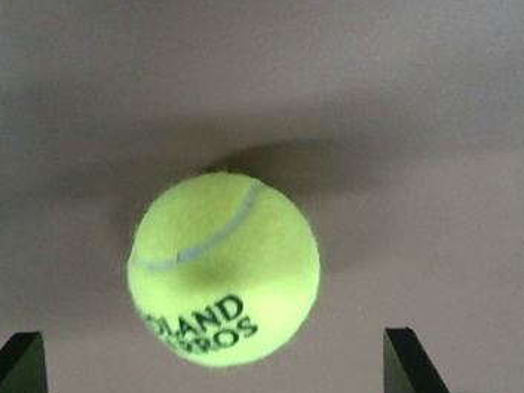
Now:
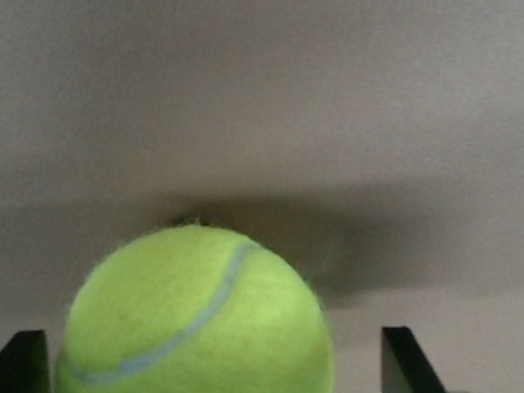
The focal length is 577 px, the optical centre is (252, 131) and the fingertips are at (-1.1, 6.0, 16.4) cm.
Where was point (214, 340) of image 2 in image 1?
[239, 239]
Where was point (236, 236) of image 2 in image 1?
[251, 179]
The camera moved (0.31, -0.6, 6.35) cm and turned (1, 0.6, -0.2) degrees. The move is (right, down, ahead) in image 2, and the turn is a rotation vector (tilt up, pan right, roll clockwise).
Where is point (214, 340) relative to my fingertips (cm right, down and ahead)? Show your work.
Match in image 1: (239, 239)
Lens distortion: small
Corrected for the turn = (239, 239) rotated by (-1, -0.6, 0.2) degrees = (233, 249)
Parallax in y = 249 − 340 = -91 px
Pixels from centre = 249 − 131 = 118 px
Depth = (focal length × move down − pixels from centre × move ahead) / parallax = (577 × (-0.6) − 118 × 6.35) / (-91) = (-346.2 − 749.3) / (-91) = -1095.5 / (-91) = 12.0 cm
Right of the camera = (x − centre x) × depth / focal length = (214 − 252) × 12.0 / 577 = -0.8 cm
Down from the camera = (y − centre y) × depth / focal length = (340 − 131) × 12.0 / 577 = 4.3 cm
Offset = (right, down, depth) − fingertips = (-0.8, 4.3, 12.0) − (-1.1, 6.0, 16.4) = (0.3, -1.7, -4.4) cm
Would the fingertips close on that exact spot? no
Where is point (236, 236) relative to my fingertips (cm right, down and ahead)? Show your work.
Match in image 1: (251, 179)
Lens distortion: small
Corrected for the turn = (251, 179) rotated by (-1, -0.6, 0.2) degrees = (245, 189)
Parallax in y = 189 − 236 = -47 px
Pixels from centre = 189 − 131 = 58 px
Depth = (focal length × move down − pixels from centre × move ahead) / parallax = (577 × (-0.6) − 58 × 6.35) / (-47) = (-346.2 − 368.3) / (-47) = -714.5 / (-47) = 15.2 cm
Right of the camera = (x − centre x) × depth / focal length = (236 − 252) × 15.2 / 577 = -0.4 cm
Down from the camera = (y − centre y) × depth / focal length = (236 − 131) × 15.2 / 577 = 2.8 cm
Offset = (right, down, depth) − fingertips = (-0.4, 2.8, 15.2) − (-1.1, 6.0, 16.4) = (0.7, -3.2, -1.2) cm
Would the fingertips close on that exact spot? no
